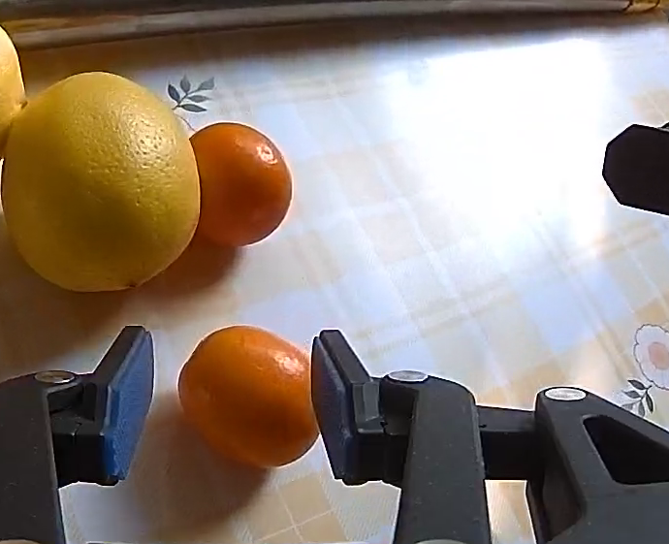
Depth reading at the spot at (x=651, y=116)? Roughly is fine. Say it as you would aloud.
Thirty-seven centimetres.
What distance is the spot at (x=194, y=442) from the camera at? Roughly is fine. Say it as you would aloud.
Nineteen centimetres.
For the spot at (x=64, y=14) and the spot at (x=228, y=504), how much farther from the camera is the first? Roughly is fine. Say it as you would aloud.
Three centimetres.
